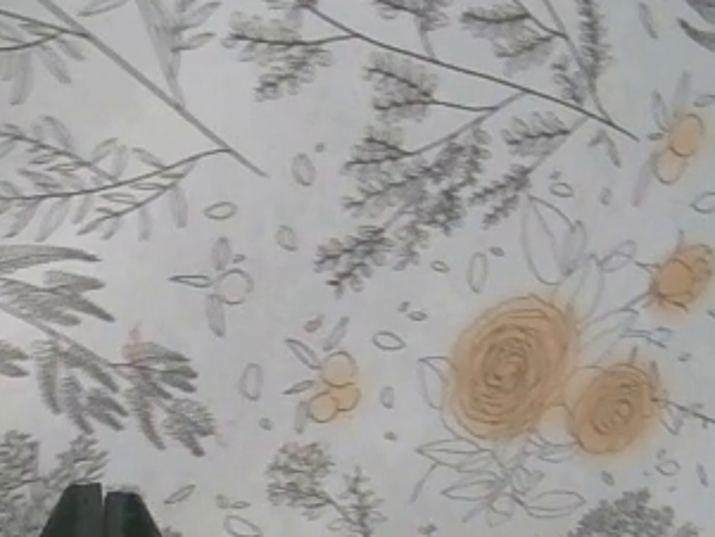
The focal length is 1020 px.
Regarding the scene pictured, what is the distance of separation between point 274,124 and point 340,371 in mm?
63

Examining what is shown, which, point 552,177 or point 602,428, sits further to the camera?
point 602,428

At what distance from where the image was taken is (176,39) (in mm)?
206

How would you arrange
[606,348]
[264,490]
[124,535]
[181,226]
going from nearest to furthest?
[124,535], [181,226], [264,490], [606,348]

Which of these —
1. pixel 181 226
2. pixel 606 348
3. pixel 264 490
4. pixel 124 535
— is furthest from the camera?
pixel 606 348

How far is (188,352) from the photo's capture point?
226 millimetres

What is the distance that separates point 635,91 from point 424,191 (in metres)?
0.06

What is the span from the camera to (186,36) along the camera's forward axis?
0.678 feet

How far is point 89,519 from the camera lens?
4.78 inches

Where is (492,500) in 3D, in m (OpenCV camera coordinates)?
(0.035, 0.063, 0.287)

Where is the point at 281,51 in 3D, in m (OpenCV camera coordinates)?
(-0.017, -0.045, 0.218)

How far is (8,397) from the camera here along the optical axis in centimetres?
20.6

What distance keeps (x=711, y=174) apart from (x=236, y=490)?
0.15 meters

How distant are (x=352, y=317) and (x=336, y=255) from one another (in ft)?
0.05

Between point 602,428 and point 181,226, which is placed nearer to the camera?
point 181,226

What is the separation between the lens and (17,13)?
0.19 meters

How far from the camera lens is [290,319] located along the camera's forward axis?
0.780ft

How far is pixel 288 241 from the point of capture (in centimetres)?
23.2

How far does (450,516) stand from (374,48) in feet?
0.41

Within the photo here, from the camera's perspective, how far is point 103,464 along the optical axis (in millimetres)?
222

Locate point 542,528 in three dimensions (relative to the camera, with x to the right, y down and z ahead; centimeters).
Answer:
(5.1, 7.4, 30.1)
